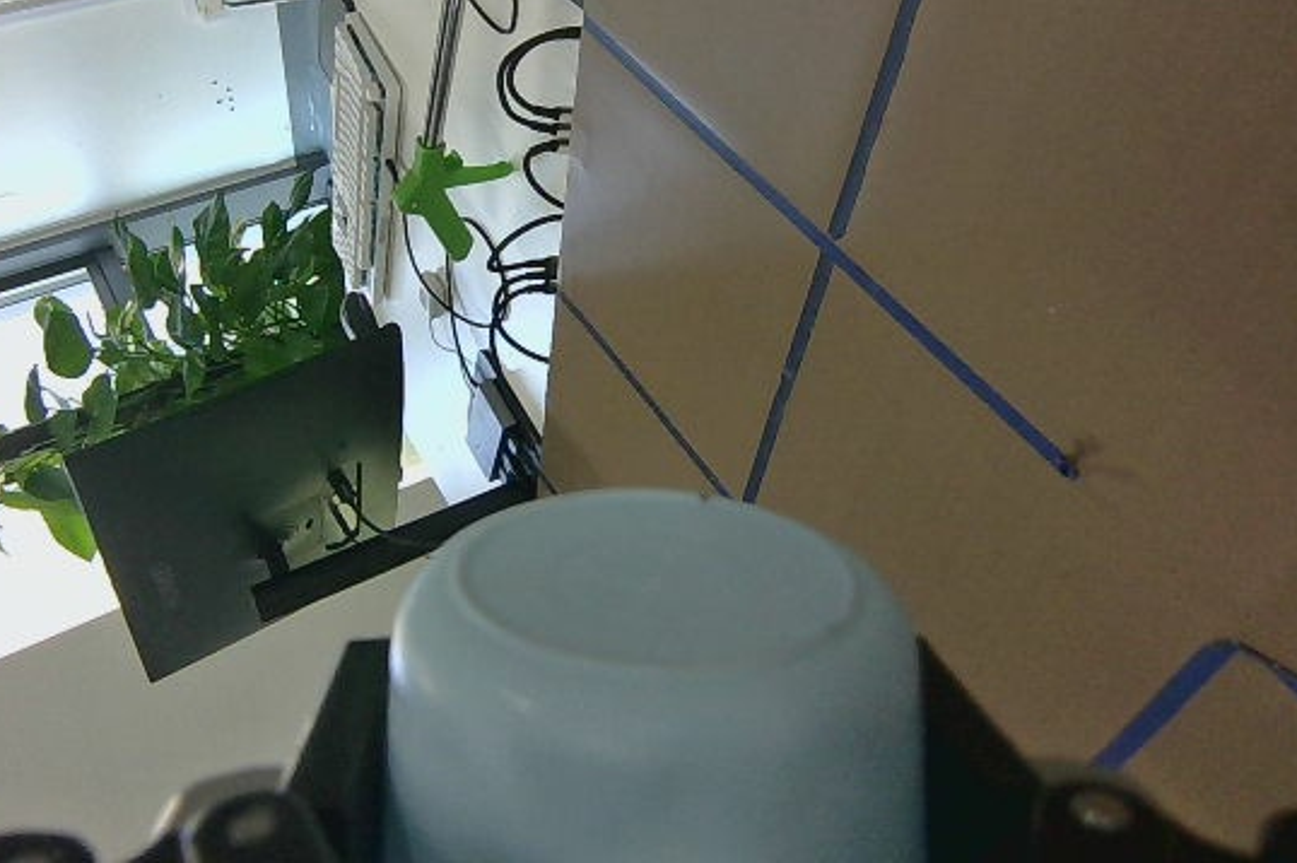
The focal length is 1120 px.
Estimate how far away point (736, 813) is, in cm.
10.0
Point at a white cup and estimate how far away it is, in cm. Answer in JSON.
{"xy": [649, 676], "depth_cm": 10.2}
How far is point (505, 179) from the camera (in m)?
1.075
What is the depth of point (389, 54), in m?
1.244
